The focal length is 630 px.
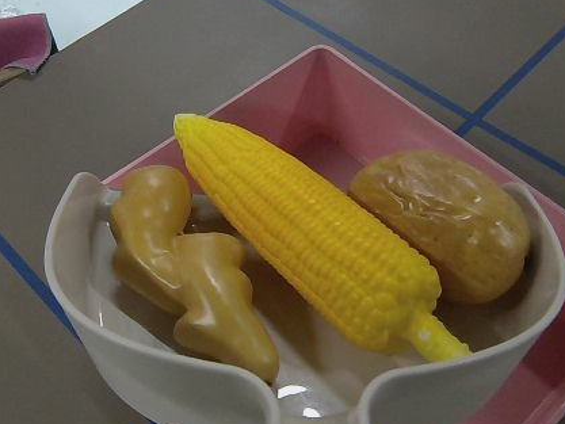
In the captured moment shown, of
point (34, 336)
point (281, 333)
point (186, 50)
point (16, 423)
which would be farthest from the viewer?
point (186, 50)

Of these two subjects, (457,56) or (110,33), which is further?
(110,33)

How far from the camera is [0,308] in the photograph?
52.3 cm

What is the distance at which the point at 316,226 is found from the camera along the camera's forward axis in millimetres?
245

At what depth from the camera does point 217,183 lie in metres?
0.268

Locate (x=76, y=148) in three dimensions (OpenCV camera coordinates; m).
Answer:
(-0.202, -0.063, 0.616)

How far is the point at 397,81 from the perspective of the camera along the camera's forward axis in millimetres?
649

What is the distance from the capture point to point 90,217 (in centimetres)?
25.9

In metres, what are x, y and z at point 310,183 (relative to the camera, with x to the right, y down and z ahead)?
(0.012, -0.012, 0.258)

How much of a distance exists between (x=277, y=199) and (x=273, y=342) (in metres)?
0.058

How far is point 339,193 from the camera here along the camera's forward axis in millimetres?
259

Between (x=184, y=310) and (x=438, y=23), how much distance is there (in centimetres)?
56.0

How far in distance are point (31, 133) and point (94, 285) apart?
434 millimetres

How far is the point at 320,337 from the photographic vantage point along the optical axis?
0.248 metres

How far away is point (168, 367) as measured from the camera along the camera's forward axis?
17.4cm

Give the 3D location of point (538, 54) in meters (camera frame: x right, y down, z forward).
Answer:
(0.270, -0.166, 0.660)

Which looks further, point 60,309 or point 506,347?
point 60,309

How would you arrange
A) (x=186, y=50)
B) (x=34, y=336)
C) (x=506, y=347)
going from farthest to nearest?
(x=186, y=50)
(x=34, y=336)
(x=506, y=347)

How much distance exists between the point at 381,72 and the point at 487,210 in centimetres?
44.1

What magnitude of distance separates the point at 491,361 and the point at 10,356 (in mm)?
425

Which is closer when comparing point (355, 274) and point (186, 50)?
point (355, 274)

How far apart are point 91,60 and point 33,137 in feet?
0.386

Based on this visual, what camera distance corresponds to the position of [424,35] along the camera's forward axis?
68.6 cm
